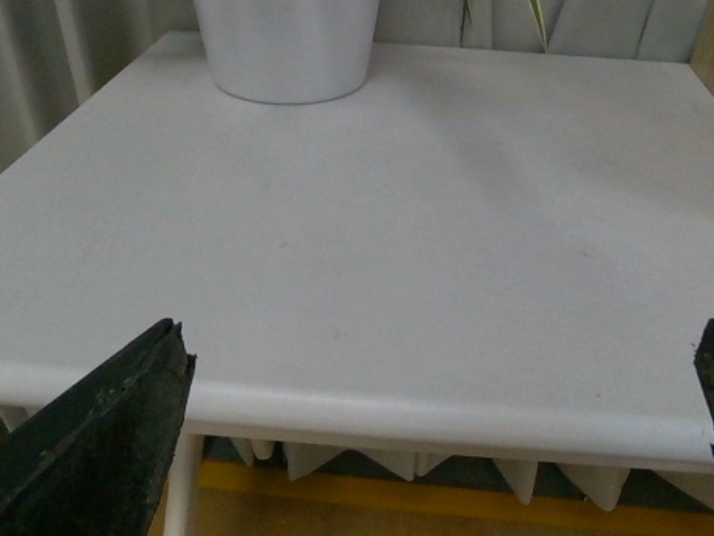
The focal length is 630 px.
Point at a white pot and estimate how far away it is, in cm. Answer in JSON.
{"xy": [286, 13], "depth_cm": 47.2}
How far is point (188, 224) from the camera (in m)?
0.38
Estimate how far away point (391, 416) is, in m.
0.27
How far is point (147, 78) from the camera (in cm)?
56.4
